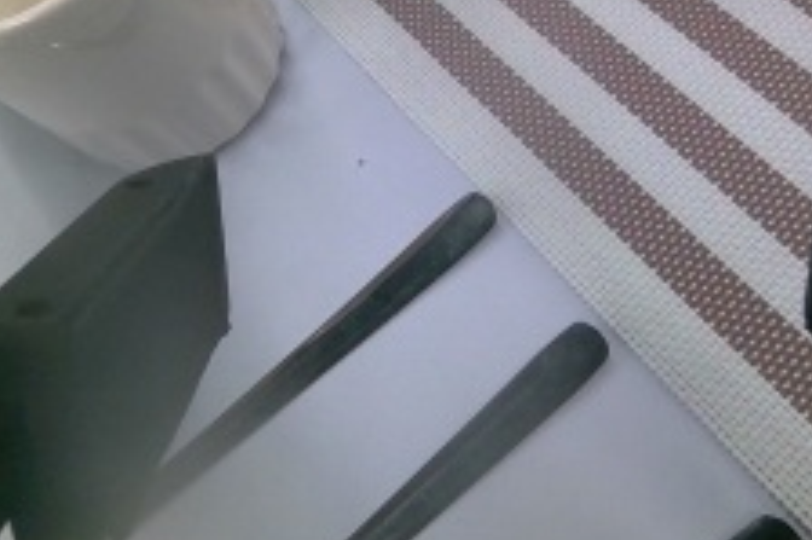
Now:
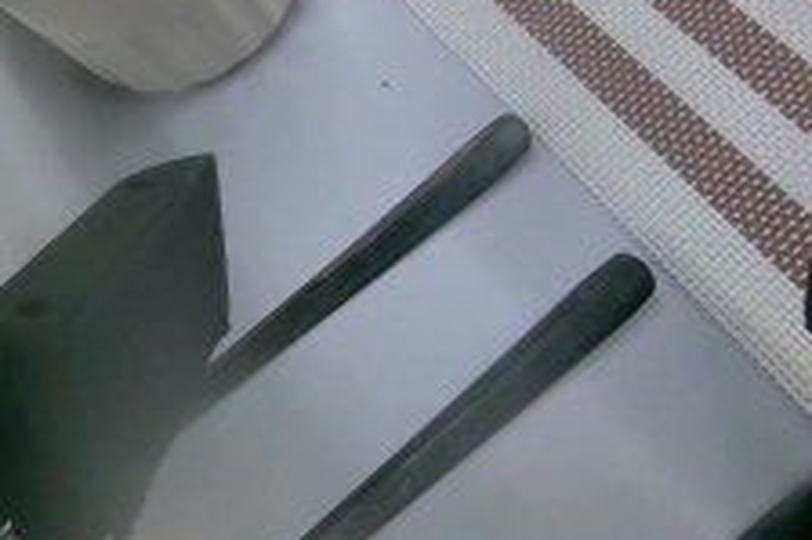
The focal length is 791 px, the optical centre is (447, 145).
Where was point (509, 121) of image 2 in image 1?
[475, 199]
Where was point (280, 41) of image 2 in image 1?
[263, 122]
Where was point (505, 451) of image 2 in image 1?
[477, 506]
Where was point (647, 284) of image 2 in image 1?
[601, 350]
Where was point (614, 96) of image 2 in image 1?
[570, 173]
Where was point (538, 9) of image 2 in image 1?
[500, 91]
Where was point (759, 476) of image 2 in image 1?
[703, 524]
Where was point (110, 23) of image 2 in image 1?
[106, 116]
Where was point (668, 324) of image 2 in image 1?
[621, 386]
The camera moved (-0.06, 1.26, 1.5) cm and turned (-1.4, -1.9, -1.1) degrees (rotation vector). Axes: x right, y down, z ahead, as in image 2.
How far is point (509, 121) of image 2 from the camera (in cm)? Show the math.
Same point in image 1: (475, 199)
Lens distortion: small
With the camera's turn undone = (475, 199) rotated by (1.4, 1.9, 1.1) degrees = (500, 180)
Disparity in y = 180 − 121 = 59 px
Pixels from centre = 180 − 145 = 35 px
Depth = (focal length × move down − pixels from centre × move ahead) / disparity = (791 × 1.26 − 35 × 1.5) / 59 = (996.66 − 52.5) / 59 = 944.16 / 59 = 16.0 cm
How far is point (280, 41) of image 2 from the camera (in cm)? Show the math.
Same point in image 1: (263, 122)
Lens distortion: small
With the camera's turn undone = (263, 122) rotated by (1.4, 1.9, 1.1) degrees = (291, 100)
Disparity in y = 100 − 41 = 59 px
Pixels from centre = 100 − 145 = -45 px
Depth = (focal length × move down − pixels from centre × move ahead) / disparity = (791 × 1.26 − (-45) × 1.5) / 59 = (996.66 − (-67.5)) / 59 = 1064.16 / 59 = 18.0 cm
